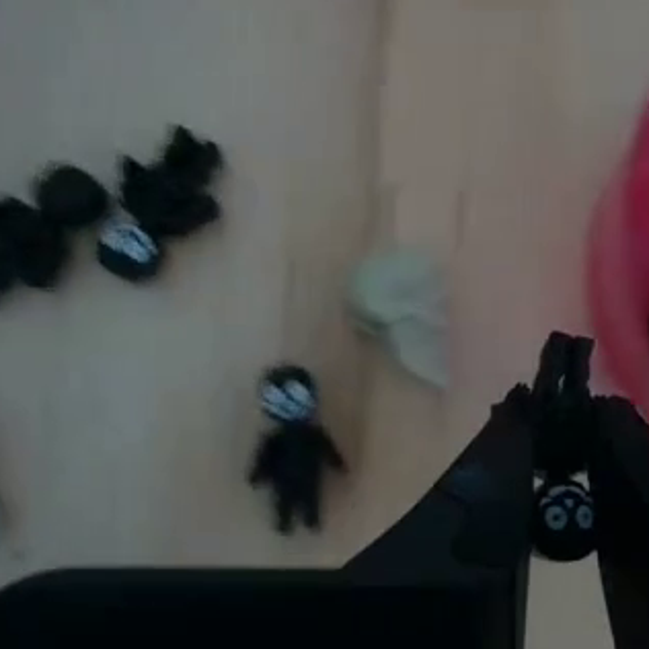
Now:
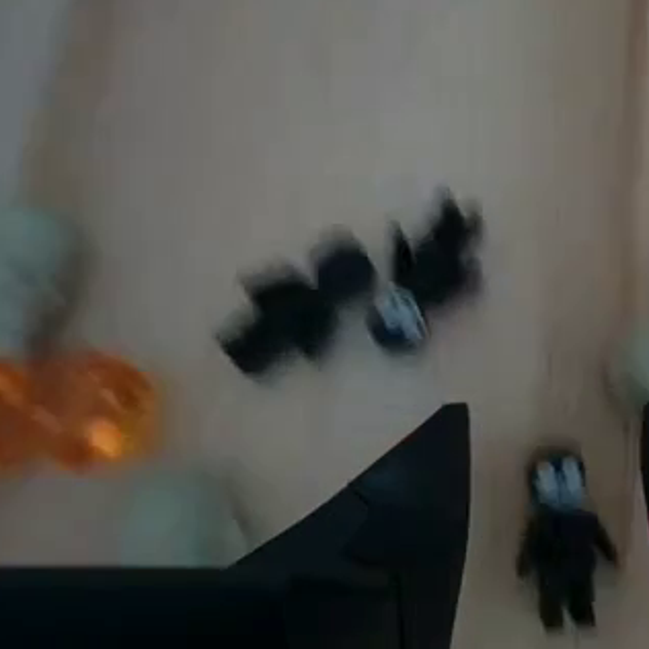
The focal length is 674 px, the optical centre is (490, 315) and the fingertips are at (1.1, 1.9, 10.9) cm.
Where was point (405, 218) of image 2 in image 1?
[137, 153]
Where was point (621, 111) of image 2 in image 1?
[368, 53]
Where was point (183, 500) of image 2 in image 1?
out of view
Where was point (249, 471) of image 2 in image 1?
out of view
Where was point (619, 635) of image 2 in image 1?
[346, 536]
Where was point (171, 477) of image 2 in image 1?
out of view
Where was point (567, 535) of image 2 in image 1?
[293, 447]
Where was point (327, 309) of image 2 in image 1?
[57, 242]
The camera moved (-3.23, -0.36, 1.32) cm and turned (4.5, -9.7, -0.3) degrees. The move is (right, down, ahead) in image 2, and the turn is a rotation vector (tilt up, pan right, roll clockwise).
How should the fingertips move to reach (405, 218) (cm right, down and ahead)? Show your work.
Same point in image 1: (137, 153)
Lens distortion: small
With the camera's turn undone = (137, 153) rotated by (-4.5, 9.7, 0.3) degrees = (276, 216)
Disparity in x = 276 - 405 = -129 px
Pixels from centre = 276 - 490 = -214 px
Depth = (focal length × move right - pixels from centre × move ahead) / disparity = (674 × (-3.23) - (-214) × 1.32) / (-129) = (-2177.02 - (-282.48)) / (-129) = -1894.54 / (-129) = 14.7 cm
Right of the camera = (x - centre x) × depth / focal length = (405 - 490) × 14.7 / 674 = -1.9 cm
Down from the camera = (y - centre y) × depth / focal length = (218 - 315) × 14.7 / 674 = -2.1 cm
Offset = (right, down, depth) - fingertips = (-1.9, -2.1, 14.7) - (1.1, 1.9, 10.9) = (-3.0, -4.0, 3.8) cm
Would the fingertips close on that exact spot? no
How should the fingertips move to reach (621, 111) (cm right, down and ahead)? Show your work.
Same point in image 1: (368, 53)
Lens distortion: small
With the camera's turn undone = (368, 53) rotated by (-4.5, 9.7, 0.3) degrees = (486, 116)
Disparity in x = 486 - 621 = -135 px
Pixels from centre = 486 - 490 = -4 px
Depth = (focal length × move right - pixels from centre × move ahead) / disparity = (674 × (-3.23) - (-4) × 1.32) / (-135) = (-2177.02 - (-5.28)) / (-135) = -2171.74 / (-135) = 16.1 cm
Right of the camera = (x - centre x) × depth / focal length = (621 - 490) × 16.1 / 674 = 3.1 cm
Down from the camera = (y - centre y) × depth / focal length = (111 - 315) × 16.1 / 674 = -4.9 cm
Offset = (right, down, depth) - fingertips = (3.1, -4.9, 16.1) - (1.1, 1.9, 10.9) = (2.0, -6.8, 5.2) cm
Would the fingertips close on that exact spot? no
